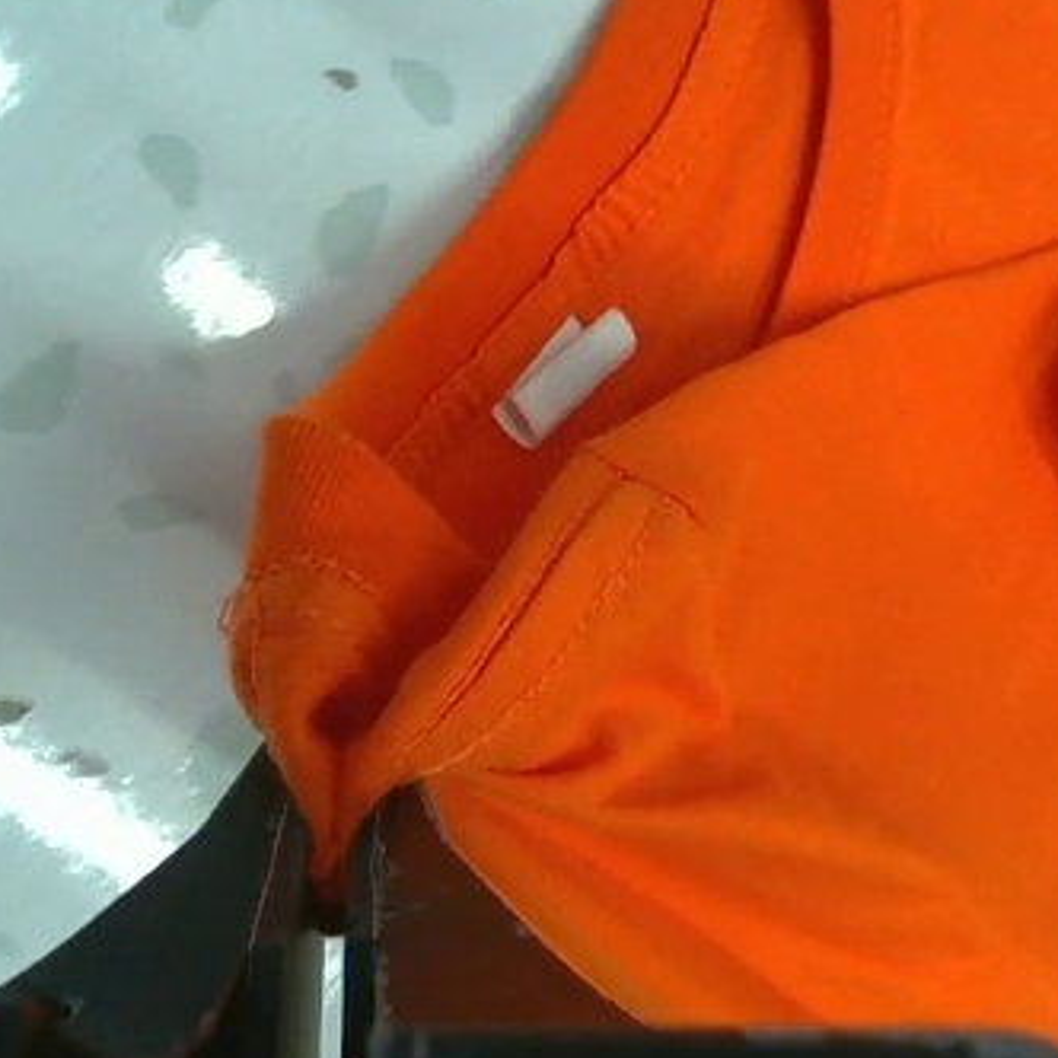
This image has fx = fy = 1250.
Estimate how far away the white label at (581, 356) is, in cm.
21.8
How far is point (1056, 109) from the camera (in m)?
0.24
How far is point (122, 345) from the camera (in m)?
0.20
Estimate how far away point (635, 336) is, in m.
0.22
